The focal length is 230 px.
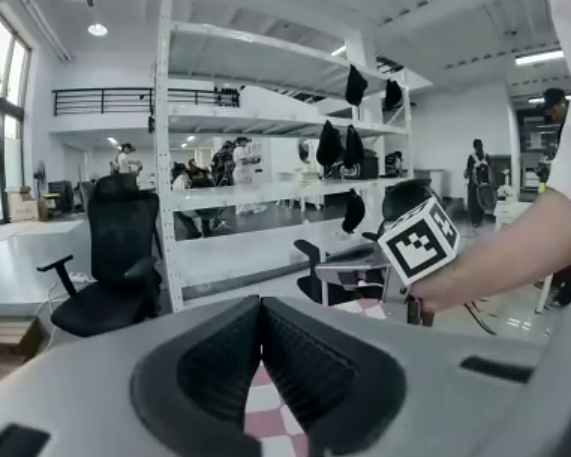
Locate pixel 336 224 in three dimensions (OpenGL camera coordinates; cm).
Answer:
(46.1, 3.5, -205.3)

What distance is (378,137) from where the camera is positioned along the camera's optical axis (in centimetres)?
208.1

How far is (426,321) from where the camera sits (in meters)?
0.30

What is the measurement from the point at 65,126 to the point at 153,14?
12.140ft

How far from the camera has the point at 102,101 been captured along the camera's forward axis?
4.04m

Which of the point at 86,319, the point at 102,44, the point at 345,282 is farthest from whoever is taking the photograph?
the point at 102,44

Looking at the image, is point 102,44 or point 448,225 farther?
point 102,44

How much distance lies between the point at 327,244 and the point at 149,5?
626.2 centimetres

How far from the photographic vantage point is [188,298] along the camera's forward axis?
1592 millimetres

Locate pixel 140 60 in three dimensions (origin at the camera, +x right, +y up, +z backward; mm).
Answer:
(-3805, 4381, -4171)

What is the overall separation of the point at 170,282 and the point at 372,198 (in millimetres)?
1865

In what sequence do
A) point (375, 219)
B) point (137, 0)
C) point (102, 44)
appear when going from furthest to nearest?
point (102, 44), point (137, 0), point (375, 219)

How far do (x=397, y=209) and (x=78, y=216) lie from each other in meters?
5.52

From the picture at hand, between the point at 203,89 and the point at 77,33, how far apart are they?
12.545 feet

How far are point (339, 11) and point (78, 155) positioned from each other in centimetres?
749.3

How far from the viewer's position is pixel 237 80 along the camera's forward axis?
141.7 centimetres

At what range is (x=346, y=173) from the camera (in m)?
1.78

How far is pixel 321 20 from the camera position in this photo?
160.6 centimetres

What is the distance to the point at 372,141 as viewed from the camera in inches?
82.39

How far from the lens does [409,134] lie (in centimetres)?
170.8

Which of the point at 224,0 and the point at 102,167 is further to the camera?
the point at 102,167

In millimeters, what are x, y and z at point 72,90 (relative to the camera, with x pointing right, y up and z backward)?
(-5291, 3275, -3461)

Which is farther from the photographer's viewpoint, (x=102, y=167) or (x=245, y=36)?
(x=102, y=167)
